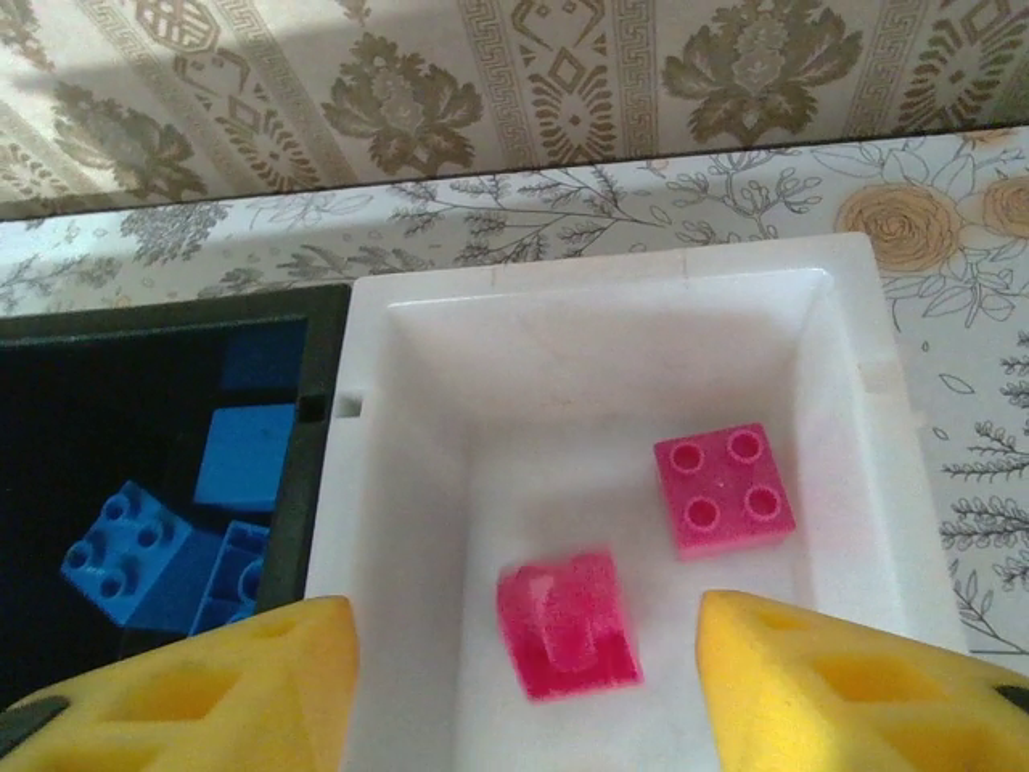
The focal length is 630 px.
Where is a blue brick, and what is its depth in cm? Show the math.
Location: (248, 438)
Opposite edges: (231, 510), (255, 405)
Span in the image = sqrt((255 - 231)**2 + (510 - 405)**2) = 108 px
Actual span ~ 3.4 cm
Depth = focal length * actual span / span in the image = 630 * 3.4 / 108 = 19.8 cm
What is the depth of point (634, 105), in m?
0.251
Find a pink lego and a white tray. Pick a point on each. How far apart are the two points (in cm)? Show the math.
Pink lego: pixel (727, 499), depth ~ 17.2 cm
White tray: pixel (508, 394), depth ~ 18.7 cm
Difference in the image plane ~ 6.7 cm
Depth difference = 18.7 - 17.2 = 1.5 cm
Total distance = sqrt(difference in the image plane**2 + depth difference**2) = sqrt(6.7**2 + 1.5**2) = 6.9 cm
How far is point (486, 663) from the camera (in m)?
0.186
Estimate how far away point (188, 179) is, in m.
0.311
